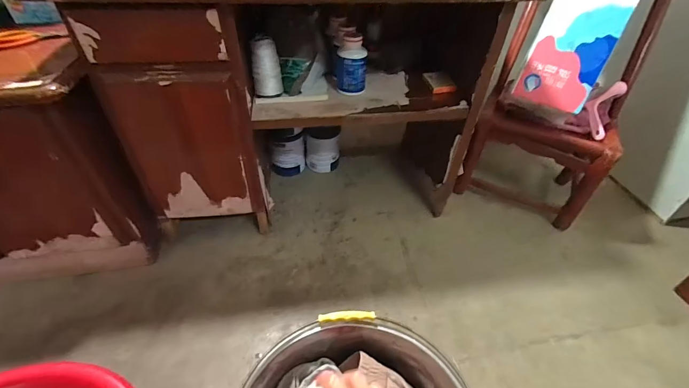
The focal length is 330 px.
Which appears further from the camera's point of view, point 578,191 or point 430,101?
point 578,191

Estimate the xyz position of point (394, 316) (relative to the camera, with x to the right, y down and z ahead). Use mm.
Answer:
(124, 302, 818)

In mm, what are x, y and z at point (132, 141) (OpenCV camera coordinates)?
(-470, -115, 732)

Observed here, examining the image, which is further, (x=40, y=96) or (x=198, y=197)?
(x=198, y=197)

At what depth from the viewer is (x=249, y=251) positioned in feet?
3.314

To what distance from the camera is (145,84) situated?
25.32 inches

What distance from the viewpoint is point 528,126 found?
106.5 cm

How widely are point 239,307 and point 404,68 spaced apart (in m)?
0.811

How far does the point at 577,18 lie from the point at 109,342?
1.395 metres

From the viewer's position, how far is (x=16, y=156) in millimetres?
742

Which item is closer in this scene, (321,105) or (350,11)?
(321,105)

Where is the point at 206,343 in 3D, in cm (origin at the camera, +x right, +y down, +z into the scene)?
(-33.6, 36.5, 80.8)

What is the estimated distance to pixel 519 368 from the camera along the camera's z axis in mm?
774

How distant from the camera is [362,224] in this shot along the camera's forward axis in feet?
3.339

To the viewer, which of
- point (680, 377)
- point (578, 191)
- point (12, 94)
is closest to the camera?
point (12, 94)

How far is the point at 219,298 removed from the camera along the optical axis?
2.983 feet

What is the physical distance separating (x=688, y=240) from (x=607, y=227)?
19.7 cm

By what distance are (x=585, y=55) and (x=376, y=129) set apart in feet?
2.142

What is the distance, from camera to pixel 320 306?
34.00 inches

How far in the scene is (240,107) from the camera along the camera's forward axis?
712mm

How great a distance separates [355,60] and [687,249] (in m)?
1.115

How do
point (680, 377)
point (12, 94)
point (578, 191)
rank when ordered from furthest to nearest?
point (578, 191) → point (680, 377) → point (12, 94)

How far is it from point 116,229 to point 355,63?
0.713 metres
